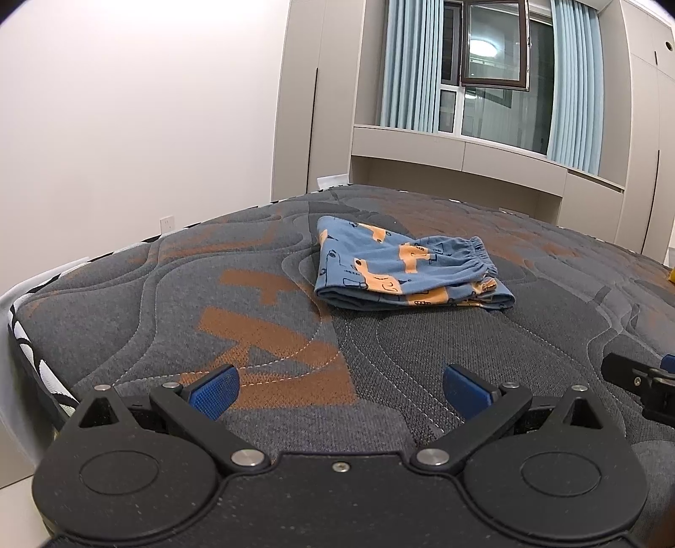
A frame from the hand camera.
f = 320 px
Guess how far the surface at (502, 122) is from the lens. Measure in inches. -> Approximately 83 in.
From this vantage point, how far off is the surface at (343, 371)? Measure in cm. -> Depth: 22 cm.
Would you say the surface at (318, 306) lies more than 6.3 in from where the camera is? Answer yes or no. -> yes
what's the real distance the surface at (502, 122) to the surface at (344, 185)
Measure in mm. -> Somewhere around 1800 mm.
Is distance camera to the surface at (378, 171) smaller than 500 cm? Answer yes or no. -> yes
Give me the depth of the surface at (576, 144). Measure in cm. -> It's roughly 165 cm from the lens.
